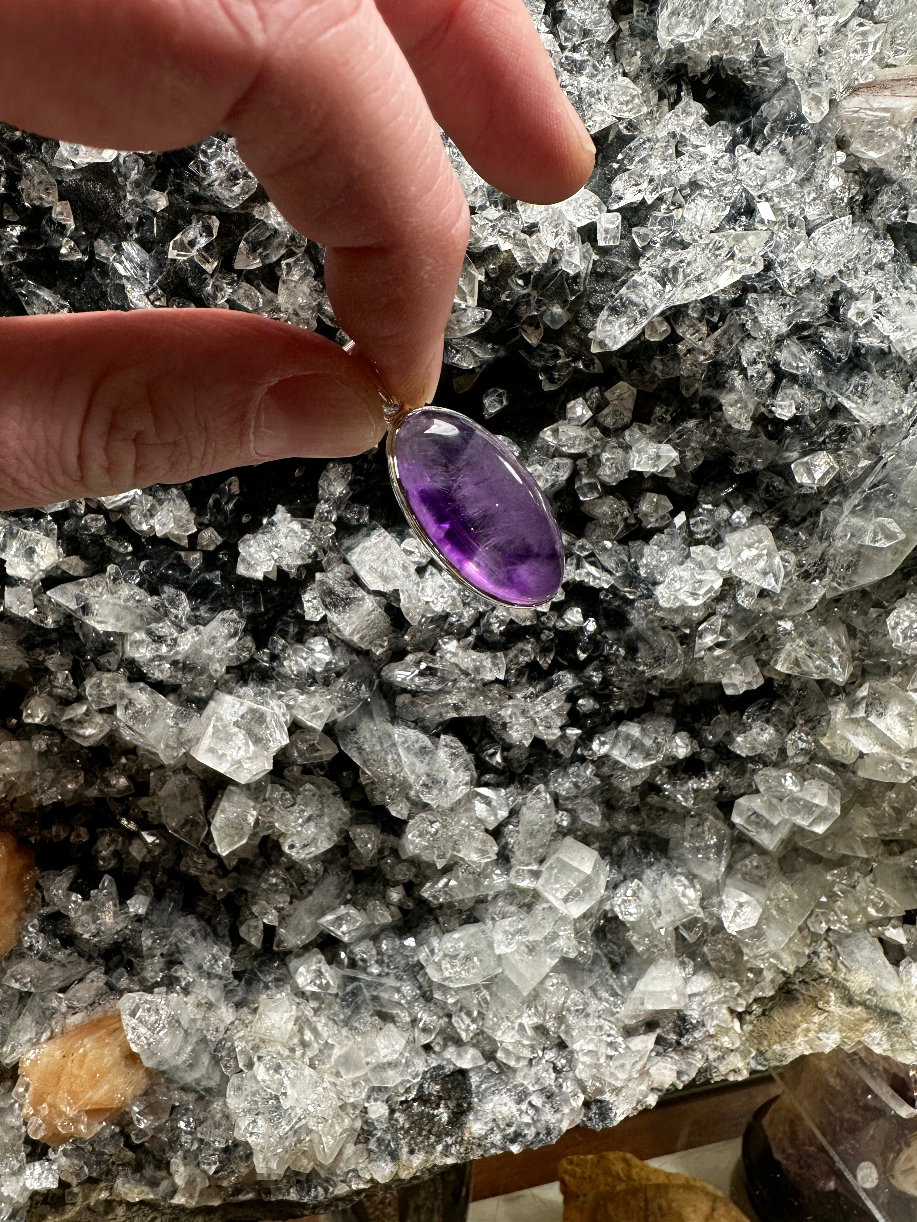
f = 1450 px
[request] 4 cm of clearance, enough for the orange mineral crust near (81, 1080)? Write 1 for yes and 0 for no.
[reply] 1
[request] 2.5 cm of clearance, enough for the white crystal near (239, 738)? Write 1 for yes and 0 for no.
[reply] 1
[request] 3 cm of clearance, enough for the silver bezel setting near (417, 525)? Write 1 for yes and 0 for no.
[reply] 1
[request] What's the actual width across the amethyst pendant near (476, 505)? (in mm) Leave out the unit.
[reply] 14
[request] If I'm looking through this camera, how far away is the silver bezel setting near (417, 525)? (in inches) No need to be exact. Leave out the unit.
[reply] 6
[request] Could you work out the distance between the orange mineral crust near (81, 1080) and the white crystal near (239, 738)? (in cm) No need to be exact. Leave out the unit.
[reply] 5
